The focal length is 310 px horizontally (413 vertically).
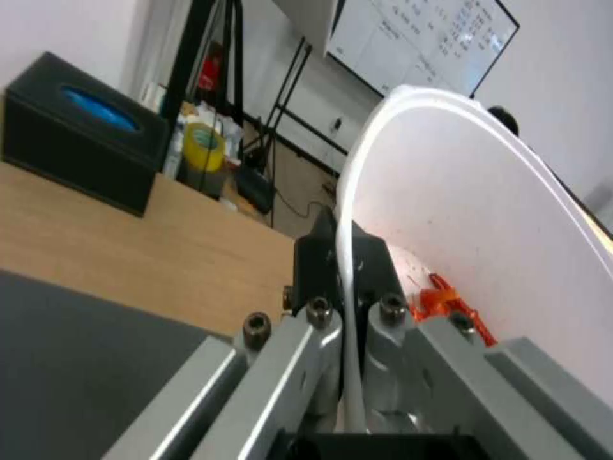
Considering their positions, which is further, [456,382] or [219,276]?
[219,276]

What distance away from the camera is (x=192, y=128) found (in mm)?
936

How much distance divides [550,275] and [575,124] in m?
4.041

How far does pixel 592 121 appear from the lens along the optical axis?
10.436 ft

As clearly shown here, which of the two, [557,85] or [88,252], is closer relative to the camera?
[88,252]

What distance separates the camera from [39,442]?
324 millimetres

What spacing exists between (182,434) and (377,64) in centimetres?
286.3

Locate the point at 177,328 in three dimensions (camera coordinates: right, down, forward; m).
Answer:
(-0.198, 0.111, 0.482)

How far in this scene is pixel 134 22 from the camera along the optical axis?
53.2 cm

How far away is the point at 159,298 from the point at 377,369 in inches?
18.65

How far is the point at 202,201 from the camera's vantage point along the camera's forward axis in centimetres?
68.0

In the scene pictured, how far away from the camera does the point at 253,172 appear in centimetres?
212.4

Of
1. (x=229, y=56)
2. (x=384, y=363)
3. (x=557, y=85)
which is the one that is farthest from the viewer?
(x=557, y=85)

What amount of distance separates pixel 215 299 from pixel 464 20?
2832 millimetres

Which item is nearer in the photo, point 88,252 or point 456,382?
point 456,382

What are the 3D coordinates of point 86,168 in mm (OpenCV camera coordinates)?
(-349, -76, 495)

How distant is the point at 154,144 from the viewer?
21.58 inches

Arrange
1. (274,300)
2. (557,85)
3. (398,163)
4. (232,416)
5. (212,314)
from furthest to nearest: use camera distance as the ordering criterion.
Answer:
(557,85)
(274,300)
(212,314)
(398,163)
(232,416)

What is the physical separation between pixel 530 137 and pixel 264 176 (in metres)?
2.845

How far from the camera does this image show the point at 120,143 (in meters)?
0.500

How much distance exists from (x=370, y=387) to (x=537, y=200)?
0.623ft

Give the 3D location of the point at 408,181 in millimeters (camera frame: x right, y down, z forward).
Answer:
(71, -27, 214)

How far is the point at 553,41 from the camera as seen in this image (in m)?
2.730
